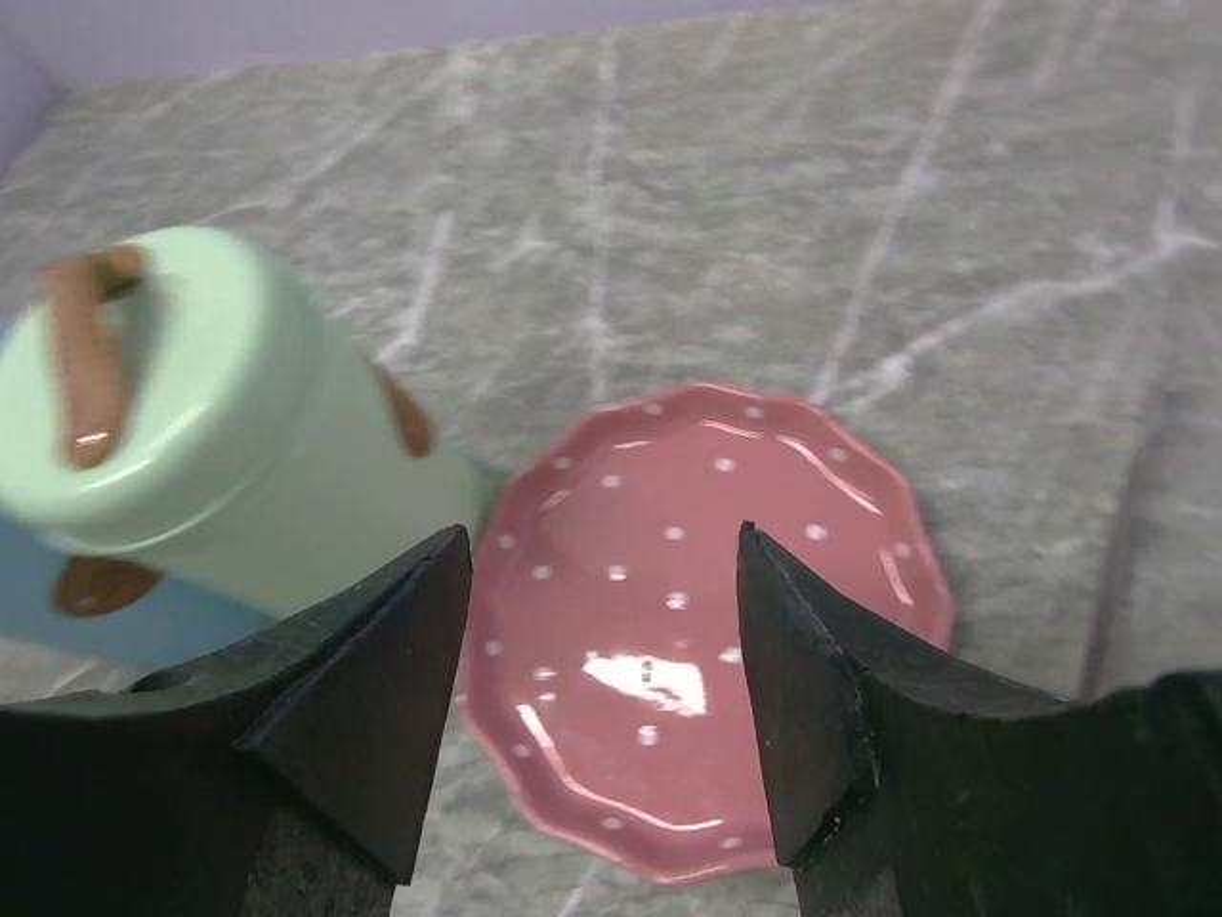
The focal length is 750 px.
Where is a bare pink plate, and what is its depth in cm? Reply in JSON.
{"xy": [608, 707], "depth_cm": 29.8}
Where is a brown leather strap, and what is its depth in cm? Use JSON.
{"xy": [83, 281], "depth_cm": 21.2}
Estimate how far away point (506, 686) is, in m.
0.310
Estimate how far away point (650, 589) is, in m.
0.316
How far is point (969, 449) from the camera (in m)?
0.317
